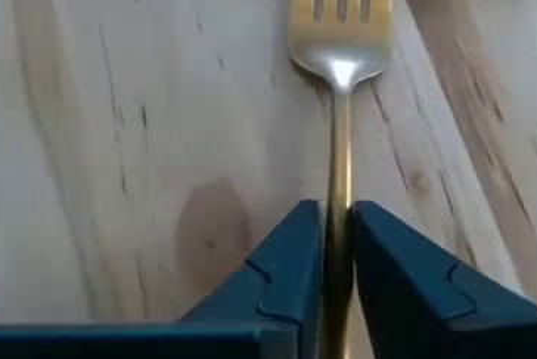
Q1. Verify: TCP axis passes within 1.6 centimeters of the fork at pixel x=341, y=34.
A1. Nope.

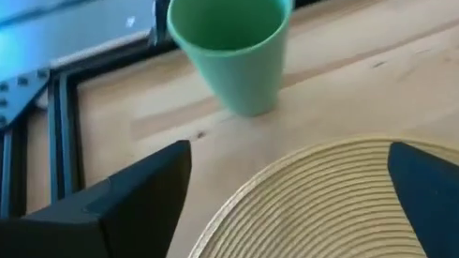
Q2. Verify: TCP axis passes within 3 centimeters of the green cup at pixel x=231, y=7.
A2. Nope.

